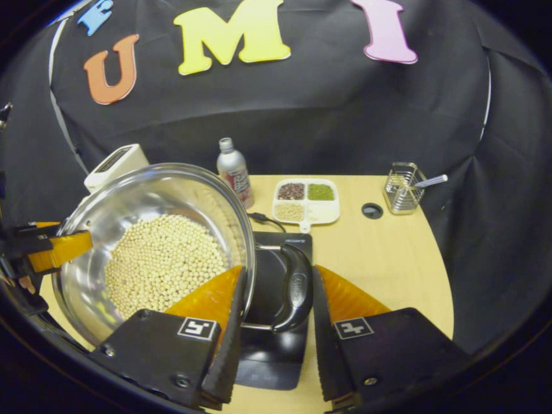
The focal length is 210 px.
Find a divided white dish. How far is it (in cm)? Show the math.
Pixel: (306, 200)
Edge pixels: (272, 205), (339, 205)
Size in the image = 339 − 272 = 67 px
Real size ≈ 16.2 cm
Depth = focal length × real size / size in the image = 210 × 16.2 / 67 = 50.8 cm
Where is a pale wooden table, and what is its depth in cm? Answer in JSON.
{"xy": [393, 261], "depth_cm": 33.4}
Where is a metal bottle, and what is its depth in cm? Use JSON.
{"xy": [234, 172], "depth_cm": 44.4}
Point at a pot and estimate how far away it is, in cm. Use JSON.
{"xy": [155, 245], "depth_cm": 21.9}
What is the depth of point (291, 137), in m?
0.66
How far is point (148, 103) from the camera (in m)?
0.59
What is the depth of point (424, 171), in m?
0.65
